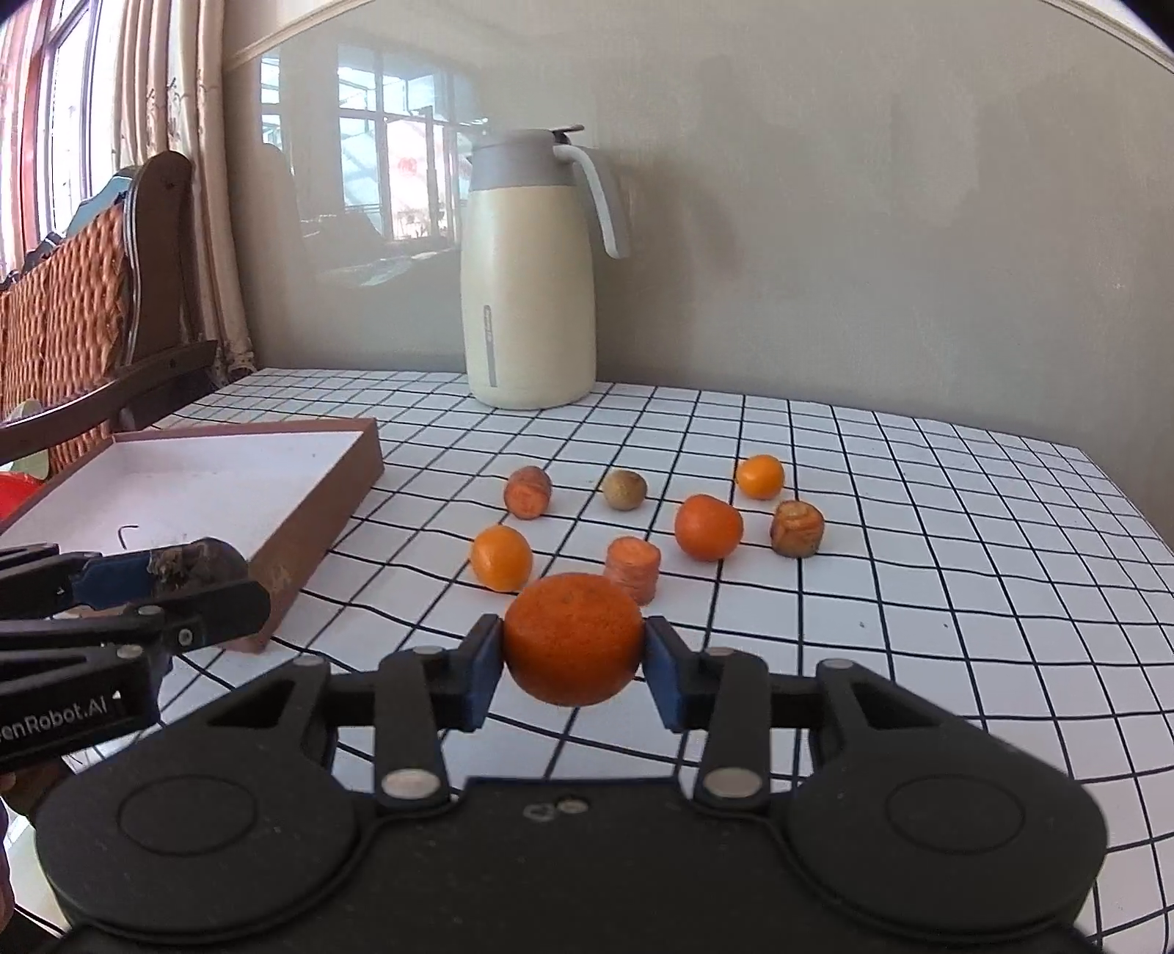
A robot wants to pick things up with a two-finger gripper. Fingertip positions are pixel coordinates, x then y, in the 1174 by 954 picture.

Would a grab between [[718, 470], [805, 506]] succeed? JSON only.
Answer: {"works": true}

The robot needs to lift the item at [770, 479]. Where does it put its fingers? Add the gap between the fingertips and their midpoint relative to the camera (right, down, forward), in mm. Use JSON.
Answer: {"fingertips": [[705, 484], [812, 492]], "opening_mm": 77, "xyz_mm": [128, -8, 365]}

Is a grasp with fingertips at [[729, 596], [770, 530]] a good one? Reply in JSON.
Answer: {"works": false, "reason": "slips"}

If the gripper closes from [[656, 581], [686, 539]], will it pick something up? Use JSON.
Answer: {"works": false, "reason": "finger_hits_object"}

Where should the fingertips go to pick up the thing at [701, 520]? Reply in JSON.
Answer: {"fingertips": [[645, 549], [769, 550]]}

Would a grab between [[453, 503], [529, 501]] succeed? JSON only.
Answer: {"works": false, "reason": "finger_hits_object"}

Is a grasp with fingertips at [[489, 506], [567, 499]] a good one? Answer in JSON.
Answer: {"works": true}

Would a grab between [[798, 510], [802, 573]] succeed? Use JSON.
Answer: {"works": true}

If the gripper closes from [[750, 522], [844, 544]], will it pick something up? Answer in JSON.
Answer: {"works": true}

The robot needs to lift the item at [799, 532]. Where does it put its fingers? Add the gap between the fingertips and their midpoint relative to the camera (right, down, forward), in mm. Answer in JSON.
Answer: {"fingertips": [[754, 529], [836, 547]], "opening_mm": 52, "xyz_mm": [134, 23, 312]}

